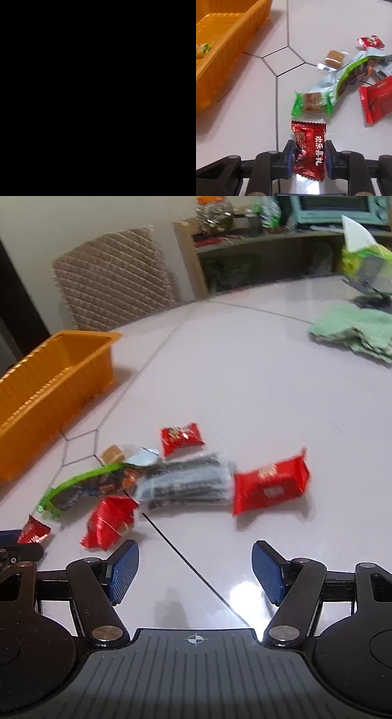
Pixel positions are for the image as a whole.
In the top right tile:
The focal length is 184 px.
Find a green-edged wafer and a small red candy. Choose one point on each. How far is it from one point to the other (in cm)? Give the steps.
Green-edged wafer: at (312, 104), depth ≈ 18.7 cm
Small red candy: at (308, 147), depth ≈ 15.6 cm
Offset across the image ≈ 3.7 cm
Depth offset = 18.7 - 15.6 = 3.1 cm
Straight-line distance = √(offset across the image² + depth offset²) = √(3.7² + 3.1²) = 4.8 cm
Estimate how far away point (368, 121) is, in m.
0.190
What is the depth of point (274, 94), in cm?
21.5
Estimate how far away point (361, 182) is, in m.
0.070
